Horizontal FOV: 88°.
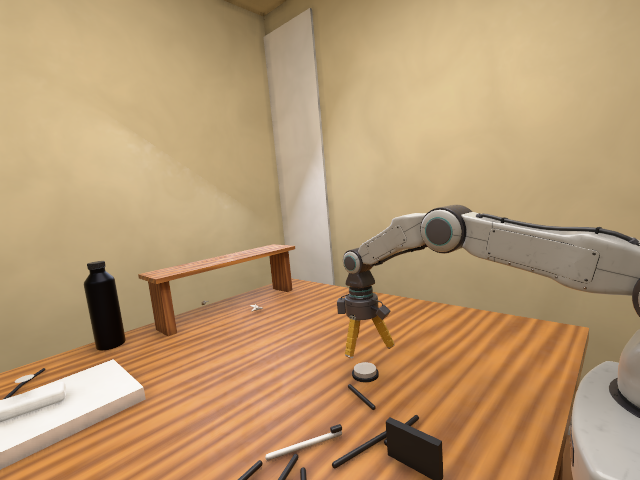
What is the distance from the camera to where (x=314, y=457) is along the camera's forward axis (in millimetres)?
627

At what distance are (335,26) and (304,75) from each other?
360 mm

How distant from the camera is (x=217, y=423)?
29.45 inches

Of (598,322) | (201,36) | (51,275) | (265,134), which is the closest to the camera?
(598,322)

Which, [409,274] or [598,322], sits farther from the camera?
[409,274]

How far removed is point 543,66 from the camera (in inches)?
55.53

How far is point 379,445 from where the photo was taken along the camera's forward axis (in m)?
0.643

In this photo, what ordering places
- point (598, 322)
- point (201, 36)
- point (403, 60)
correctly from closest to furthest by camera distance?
point (598, 322) < point (403, 60) < point (201, 36)

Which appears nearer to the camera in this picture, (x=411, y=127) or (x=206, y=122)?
(x=411, y=127)

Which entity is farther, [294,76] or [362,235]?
[294,76]

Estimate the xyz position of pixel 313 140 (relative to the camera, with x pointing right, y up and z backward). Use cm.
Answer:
(-4.6, 70.8, -233.6)

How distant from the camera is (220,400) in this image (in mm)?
833

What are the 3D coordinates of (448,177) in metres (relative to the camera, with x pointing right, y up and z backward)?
(0.689, 0.335, -1.759)

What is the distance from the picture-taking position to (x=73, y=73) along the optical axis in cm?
166.3

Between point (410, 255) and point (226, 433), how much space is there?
1515mm

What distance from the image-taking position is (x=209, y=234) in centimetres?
223.6

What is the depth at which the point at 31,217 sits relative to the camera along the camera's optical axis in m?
1.563

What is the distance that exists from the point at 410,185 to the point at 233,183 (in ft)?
4.056

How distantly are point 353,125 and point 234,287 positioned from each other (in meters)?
1.399

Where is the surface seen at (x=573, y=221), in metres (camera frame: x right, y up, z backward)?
(1.103, 0.080, -1.427)

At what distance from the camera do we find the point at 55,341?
1.645 metres

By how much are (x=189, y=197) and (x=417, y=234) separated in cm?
179.8

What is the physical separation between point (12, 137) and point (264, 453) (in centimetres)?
179.6
